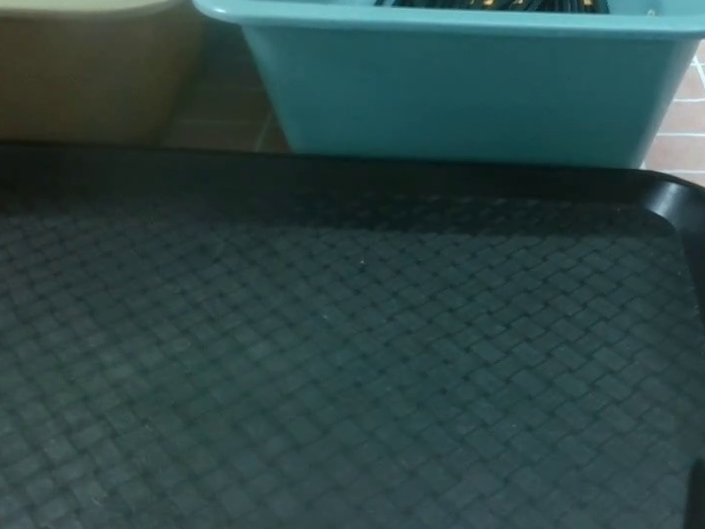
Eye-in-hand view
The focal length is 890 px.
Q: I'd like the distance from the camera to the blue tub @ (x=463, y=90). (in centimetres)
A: 39.3
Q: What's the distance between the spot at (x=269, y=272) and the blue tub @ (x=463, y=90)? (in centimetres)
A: 11.5
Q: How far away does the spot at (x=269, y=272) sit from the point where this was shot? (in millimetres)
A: 378
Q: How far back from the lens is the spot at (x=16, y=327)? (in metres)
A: 0.360
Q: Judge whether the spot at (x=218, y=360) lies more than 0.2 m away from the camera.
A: Yes.
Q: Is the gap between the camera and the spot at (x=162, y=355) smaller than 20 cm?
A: No.
